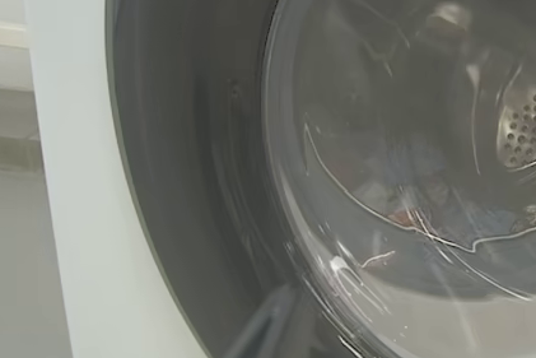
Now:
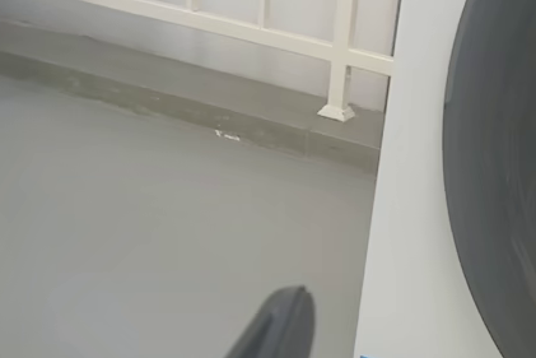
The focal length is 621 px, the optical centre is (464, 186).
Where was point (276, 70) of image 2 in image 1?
out of view
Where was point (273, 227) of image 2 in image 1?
out of view
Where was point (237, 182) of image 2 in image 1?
out of view
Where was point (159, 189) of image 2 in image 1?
out of view
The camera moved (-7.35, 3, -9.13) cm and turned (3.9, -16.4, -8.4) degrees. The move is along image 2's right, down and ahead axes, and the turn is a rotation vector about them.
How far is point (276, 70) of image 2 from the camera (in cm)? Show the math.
Match in image 1: out of view, so can't triangulate
Depth by eye: about 140.1 cm
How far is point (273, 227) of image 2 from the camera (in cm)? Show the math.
Match in image 1: out of view, so can't triangulate
Depth by eye: about 105.4 cm
